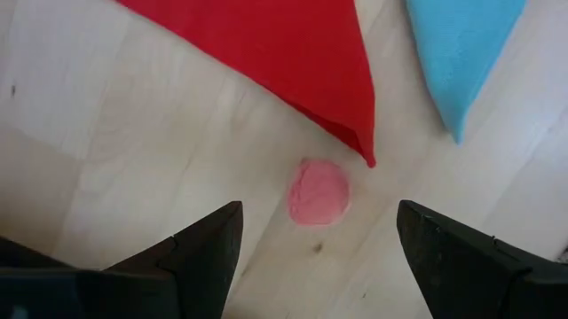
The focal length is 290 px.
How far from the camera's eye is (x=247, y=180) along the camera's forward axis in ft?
0.444

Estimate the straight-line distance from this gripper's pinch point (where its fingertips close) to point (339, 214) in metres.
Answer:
0.029

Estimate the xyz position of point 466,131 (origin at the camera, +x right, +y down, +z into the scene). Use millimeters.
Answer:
(83, -14, 131)

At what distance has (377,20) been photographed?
0.388ft

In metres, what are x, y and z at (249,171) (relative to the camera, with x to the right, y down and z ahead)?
(-0.017, 0.004, 0.134)

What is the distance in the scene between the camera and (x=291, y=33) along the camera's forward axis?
0.377 ft

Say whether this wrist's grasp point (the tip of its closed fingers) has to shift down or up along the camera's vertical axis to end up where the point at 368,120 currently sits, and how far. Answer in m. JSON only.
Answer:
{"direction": "up", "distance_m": 0.037}

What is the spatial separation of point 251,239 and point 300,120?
0.063 metres

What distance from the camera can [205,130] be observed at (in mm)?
129

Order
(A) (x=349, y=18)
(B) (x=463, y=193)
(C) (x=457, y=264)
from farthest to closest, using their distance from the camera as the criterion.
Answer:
(B) (x=463, y=193) → (A) (x=349, y=18) → (C) (x=457, y=264)

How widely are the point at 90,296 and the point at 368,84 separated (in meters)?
0.114

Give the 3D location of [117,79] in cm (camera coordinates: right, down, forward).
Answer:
(-7.3, -3.6, 12.4)

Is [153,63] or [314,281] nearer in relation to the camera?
[153,63]

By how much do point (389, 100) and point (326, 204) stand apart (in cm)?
5.4

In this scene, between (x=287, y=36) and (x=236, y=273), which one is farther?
(x=236, y=273)

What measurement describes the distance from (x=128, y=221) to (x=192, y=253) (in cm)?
8.3

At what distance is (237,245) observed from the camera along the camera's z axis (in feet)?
0.356

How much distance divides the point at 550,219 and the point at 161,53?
0.202 m

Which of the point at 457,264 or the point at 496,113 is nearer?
the point at 457,264

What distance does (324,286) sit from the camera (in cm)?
14.9

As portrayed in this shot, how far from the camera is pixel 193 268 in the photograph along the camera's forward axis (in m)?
0.075

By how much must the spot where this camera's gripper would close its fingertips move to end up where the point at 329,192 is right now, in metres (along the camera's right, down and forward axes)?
(0.009, -0.006, 0.016)

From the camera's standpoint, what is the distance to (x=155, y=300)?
0.059 metres

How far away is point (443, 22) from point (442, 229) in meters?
0.087

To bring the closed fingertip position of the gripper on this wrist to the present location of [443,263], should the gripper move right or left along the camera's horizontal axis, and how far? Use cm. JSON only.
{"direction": "right", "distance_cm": 3.3}

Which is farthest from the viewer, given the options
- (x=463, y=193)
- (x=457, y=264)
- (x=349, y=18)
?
(x=463, y=193)

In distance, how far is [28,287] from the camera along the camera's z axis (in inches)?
1.37
